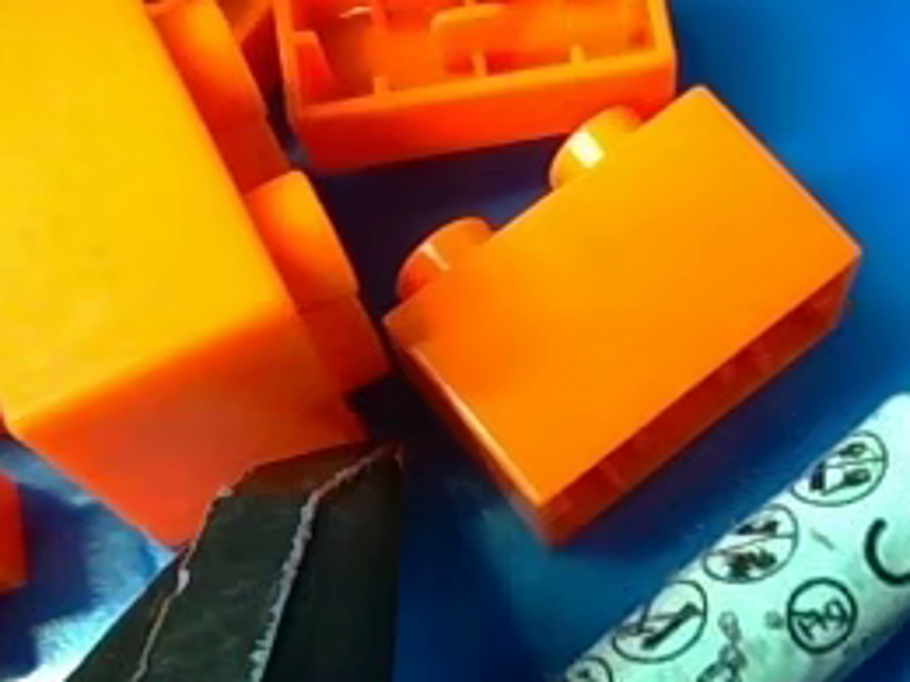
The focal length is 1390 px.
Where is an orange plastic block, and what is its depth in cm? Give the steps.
Position in the image: (624, 313)
Endpoints: (542, 194), (719, 420)
Size in the image = √((719 - 542)² + (420 - 194)²) = 287 px
Physical size ≈ 2.1 cm
Distance from the camera = focal length × physical size / size in the image = 1390 × 2.1 / 287 = 10.2 cm
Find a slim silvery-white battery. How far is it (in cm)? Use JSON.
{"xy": [736, 620], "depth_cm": 9.5}
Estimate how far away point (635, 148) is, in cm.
10.4
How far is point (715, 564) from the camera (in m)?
0.098
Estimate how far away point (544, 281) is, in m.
0.099
